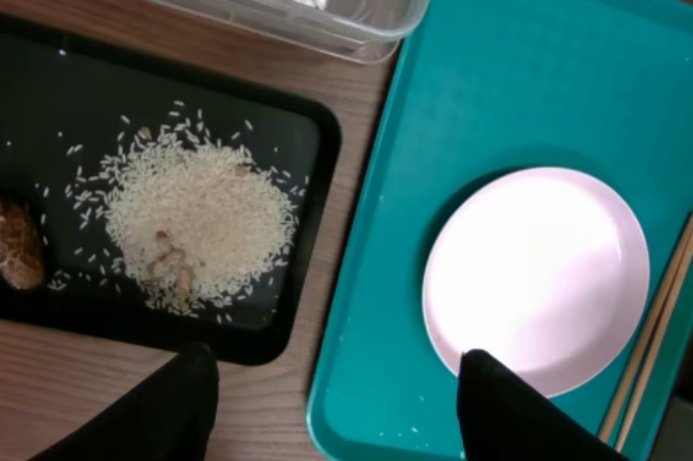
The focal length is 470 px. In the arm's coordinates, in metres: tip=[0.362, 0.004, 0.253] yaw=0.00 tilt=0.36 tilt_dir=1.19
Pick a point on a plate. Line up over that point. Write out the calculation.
Plate: at (536, 282)
Going straight down, the gripper lands at: (289, 205)
Gap right in the image ≈ 0.199 m
Gap up in the image ≈ -0.064 m
Image right, in the arm's axes = (cos(yaw), sin(yaw)) = (cos(0.00), sin(0.00)) = (1.000, 0.000)
Image up, in the arm's axes = (-sin(yaw), cos(yaw)) = (0.000, 1.000)
Move = gap right × image right + gap up × image up = 0.199 × (1.000, 0.000) + (-0.064) × (0.000, 1.000) = (0.199, -0.064) m
Target = tip + move = (0.362, 0.004) + (0.199, -0.064) = (0.561, -0.060) m
Distance to move = √(0.199² + (-0.064)²) = 0.209 m
Lined up before the move (within 0.02 m)? 0.209 ≥ 0.02, so no
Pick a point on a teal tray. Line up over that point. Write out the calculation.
Teal tray: at (572, 71)
Going straight down, the gripper lands at: (289, 205)
Gap right in the image ≈ 0.218 m
Gap up in the image ≈ 0.104 m
Image right, in the arm's axes = (cos(yaw), sin(yaw)) = (cos(0.00), sin(0.00)) = (1.000, 0.000)
Image up, in the arm's axes = (-sin(yaw), cos(yaw)) = (0.000, 1.000)
Move = gap right × image right + gap up × image up = 0.218 × (1.000, 0.000) + 0.104 × (0.000, 1.000) = (0.218, 0.104) m
Target = tip + move = (0.362, 0.004) + (0.218, 0.104) = (0.580, 0.108) m
Distance to move = √(0.218² + 0.104²) = 0.242 m
Lined up before the move (within 0.02 m)? 0.242 ≥ 0.02, so no
